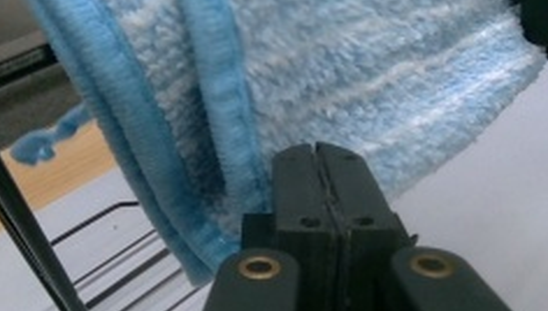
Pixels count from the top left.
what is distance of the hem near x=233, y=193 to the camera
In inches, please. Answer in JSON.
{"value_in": 4.8}
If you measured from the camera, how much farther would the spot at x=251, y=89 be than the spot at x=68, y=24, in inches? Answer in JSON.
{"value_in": 1.1}
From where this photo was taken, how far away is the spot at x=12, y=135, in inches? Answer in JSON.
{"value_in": 49.3}
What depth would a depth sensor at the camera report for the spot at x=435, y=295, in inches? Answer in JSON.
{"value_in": 2.5}
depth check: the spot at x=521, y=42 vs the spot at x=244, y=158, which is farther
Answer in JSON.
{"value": "spot at x=521, y=42"}
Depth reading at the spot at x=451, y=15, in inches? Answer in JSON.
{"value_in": 5.9}
